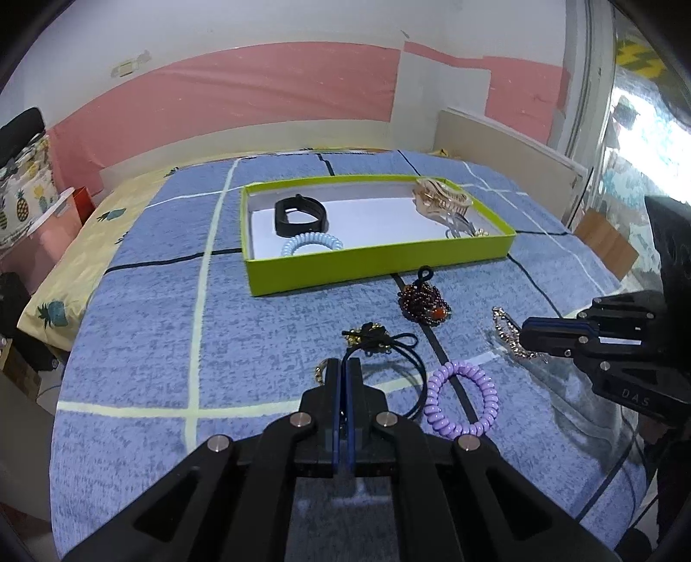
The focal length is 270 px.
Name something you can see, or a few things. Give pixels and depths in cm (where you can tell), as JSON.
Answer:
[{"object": "black band", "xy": [300, 214]}, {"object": "green tray", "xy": [380, 261], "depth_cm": 20.7}, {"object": "black cord necklace", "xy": [404, 350]}, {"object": "light blue coil tie", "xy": [311, 244]}, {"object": "clip", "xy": [505, 329], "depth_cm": 16.3}]

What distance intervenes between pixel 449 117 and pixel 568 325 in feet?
4.968

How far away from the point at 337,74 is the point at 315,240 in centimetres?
131.7

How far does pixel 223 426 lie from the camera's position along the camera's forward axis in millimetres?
124

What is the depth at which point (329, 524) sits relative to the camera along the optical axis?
0.093m

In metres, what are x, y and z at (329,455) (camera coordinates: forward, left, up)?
(0.066, 0.003, -0.045)

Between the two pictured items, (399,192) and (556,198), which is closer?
(399,192)

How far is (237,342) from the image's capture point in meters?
0.166

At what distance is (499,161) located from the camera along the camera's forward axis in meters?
0.930

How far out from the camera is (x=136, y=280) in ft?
0.647

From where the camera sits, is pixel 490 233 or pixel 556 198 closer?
pixel 490 233

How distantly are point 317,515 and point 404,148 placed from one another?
1648 millimetres

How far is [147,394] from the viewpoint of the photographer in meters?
0.128

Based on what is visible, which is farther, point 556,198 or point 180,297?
point 556,198

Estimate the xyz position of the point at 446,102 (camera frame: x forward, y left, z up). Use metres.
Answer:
(1.161, -0.613, 1.143)

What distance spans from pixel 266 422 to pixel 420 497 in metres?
0.105

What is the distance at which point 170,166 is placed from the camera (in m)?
1.120

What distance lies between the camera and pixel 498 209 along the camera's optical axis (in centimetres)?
37.2
